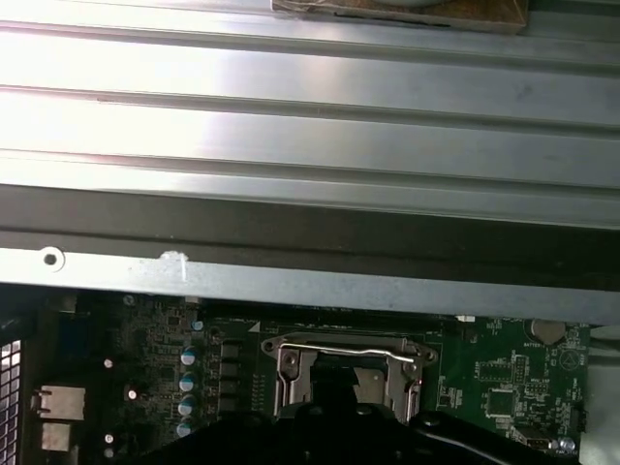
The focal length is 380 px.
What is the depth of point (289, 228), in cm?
7.2
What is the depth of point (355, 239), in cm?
7.3
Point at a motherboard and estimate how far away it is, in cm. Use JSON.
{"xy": [188, 362], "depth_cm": 21.8}
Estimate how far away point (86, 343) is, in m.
0.222
